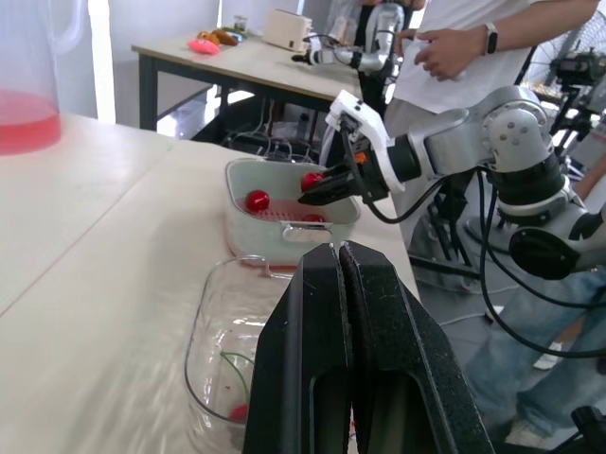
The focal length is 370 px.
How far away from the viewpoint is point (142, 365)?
29.0cm

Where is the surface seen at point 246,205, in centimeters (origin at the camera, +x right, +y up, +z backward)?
(-7.3, 2.8, -47.4)

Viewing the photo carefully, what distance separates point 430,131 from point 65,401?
36.8cm

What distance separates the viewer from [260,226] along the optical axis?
0.380 m

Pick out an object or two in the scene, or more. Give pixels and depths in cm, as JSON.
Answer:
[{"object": "person", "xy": [454, 48], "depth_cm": 80.3}]

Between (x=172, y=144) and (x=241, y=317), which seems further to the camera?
(x=172, y=144)

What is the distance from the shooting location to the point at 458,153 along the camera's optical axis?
34.6cm

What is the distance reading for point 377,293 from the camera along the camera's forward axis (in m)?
0.068

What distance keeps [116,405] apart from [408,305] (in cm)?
27.1

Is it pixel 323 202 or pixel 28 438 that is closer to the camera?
pixel 28 438

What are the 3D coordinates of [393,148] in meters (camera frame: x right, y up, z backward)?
(0.087, 0.077, -0.361)

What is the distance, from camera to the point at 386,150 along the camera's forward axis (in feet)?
1.180

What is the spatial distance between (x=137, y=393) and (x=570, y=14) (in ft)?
3.364

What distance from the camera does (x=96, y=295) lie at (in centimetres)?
34.2

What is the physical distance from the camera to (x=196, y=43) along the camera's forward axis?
124.1 cm

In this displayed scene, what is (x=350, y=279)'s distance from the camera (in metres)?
0.074

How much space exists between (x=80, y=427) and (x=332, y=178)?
30.2 centimetres
